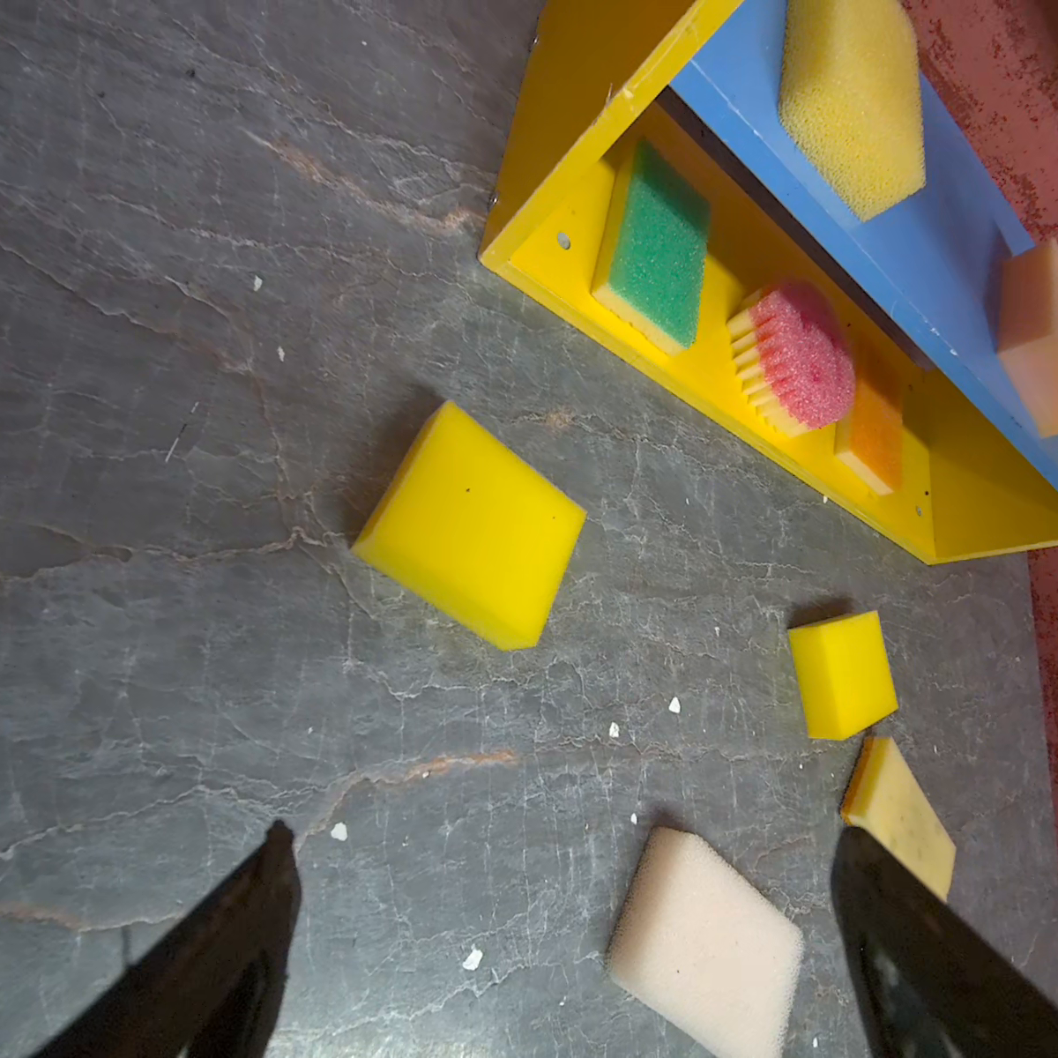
If the yellow sponge at pixel column 469, row 534 and the pink round sponge at pixel column 786, row 332 were packed in a box in reverse order from how the photo shows them, which side would the pink round sponge at pixel column 786, row 332 be on, left or right?
left
If this photo were flipped left to right, would the pink round sponge at pixel column 786, row 332 appear to the left or right of the yellow sponge at pixel column 469, row 534?
left
